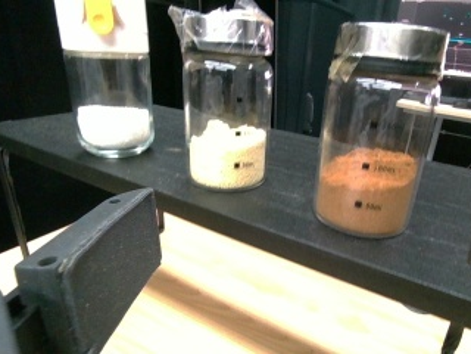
> Which side of centre, right or left, is the only one the shiny metal lid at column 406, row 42 is absent from?
Left.
> If the jar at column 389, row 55 were laid flat and centered on top of the shiny metal lid, would it overhang the edges?
Yes.
> If the shiny metal lid must end up exactly halfway across the photo, which way does it travel, right or left?
Left.
